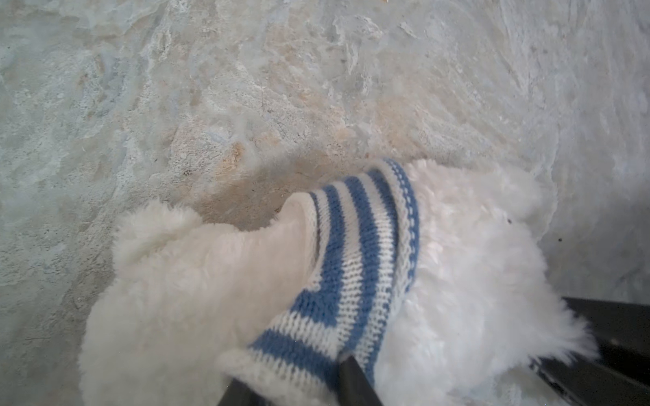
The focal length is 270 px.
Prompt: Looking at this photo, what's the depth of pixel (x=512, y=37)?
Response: 31.7 cm.

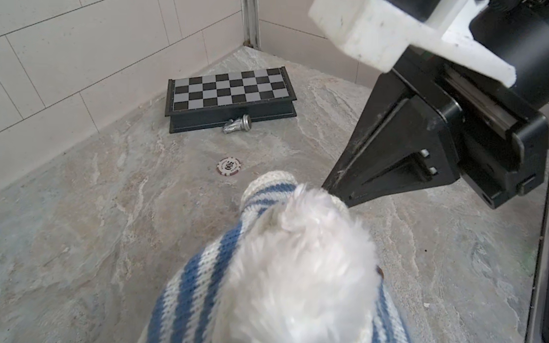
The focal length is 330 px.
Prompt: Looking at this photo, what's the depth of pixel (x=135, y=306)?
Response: 41.9 cm.

